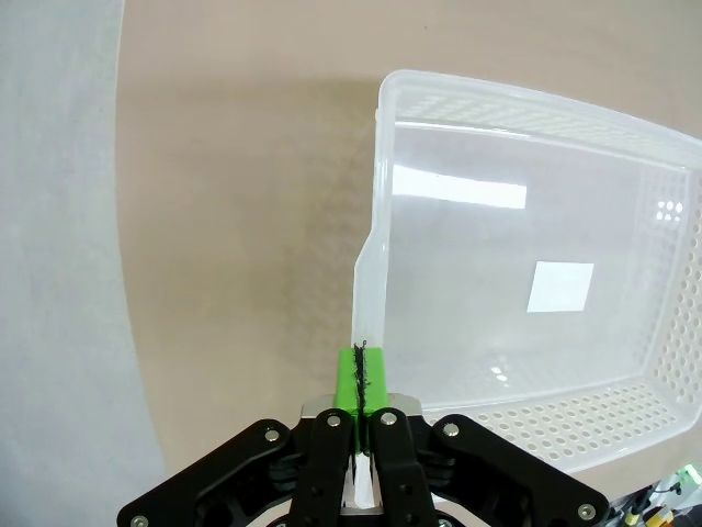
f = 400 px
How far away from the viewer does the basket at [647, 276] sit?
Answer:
That's 25.0 centimetres.
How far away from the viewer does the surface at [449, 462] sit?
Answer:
That's 9.6 centimetres.
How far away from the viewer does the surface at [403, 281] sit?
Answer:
That's 23.0 centimetres.
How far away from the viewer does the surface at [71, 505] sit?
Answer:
That's 140.0 centimetres.
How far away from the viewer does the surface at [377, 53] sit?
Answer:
That's 18.9 centimetres.
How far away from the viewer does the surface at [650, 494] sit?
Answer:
That's 58.9 centimetres.
